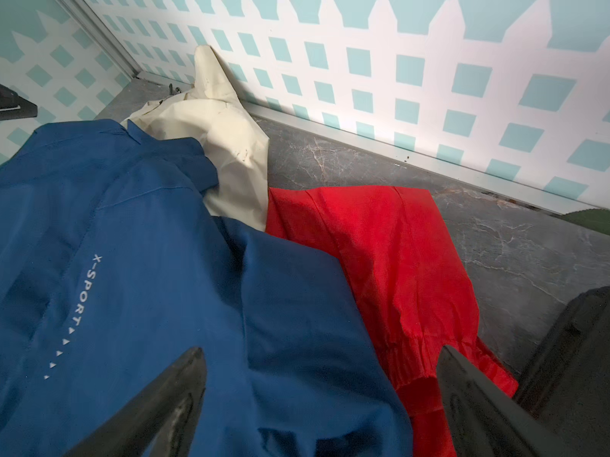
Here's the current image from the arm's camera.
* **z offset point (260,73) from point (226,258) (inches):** 8.6
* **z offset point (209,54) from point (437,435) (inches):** 10.4
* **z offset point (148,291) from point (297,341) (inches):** 2.0
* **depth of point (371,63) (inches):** 11.4
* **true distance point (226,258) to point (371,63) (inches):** 10.2
